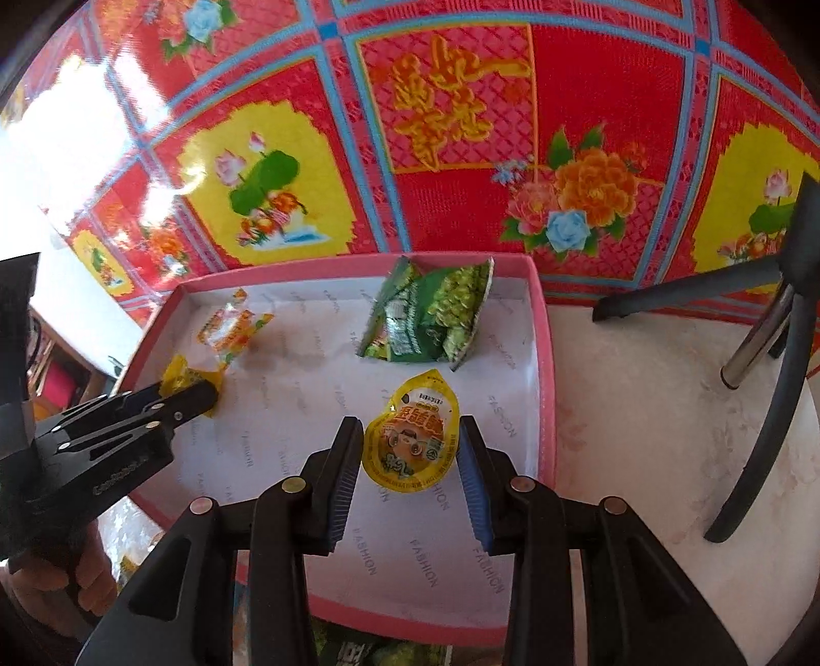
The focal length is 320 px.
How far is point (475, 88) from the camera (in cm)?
9.0
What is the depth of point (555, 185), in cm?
11.6
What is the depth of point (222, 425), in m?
0.162
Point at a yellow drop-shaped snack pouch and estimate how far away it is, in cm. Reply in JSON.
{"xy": [412, 436], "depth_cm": 11.2}
